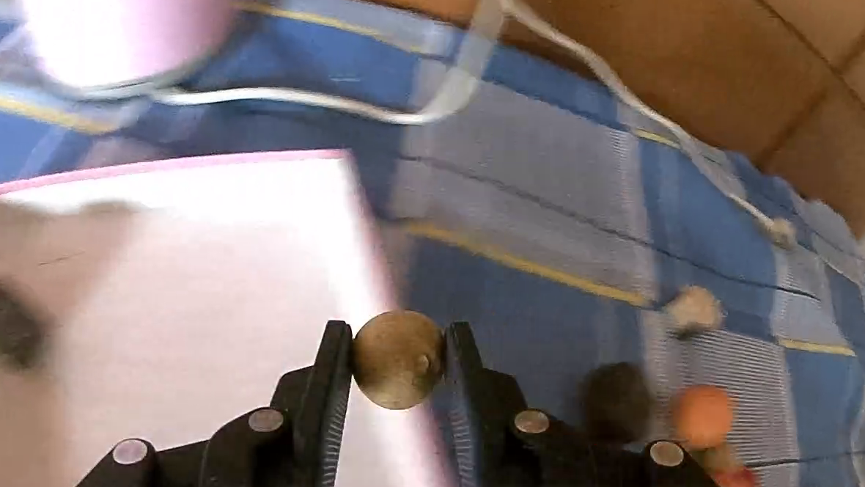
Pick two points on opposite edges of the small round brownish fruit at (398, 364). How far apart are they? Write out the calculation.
True span ≈ 2.7 cm
Edges: (398, 309), (398, 410)
Apparent span = 410 − 309 = 101 px
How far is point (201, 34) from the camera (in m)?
0.243
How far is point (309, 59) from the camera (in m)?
0.294
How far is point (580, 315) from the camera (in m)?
0.241
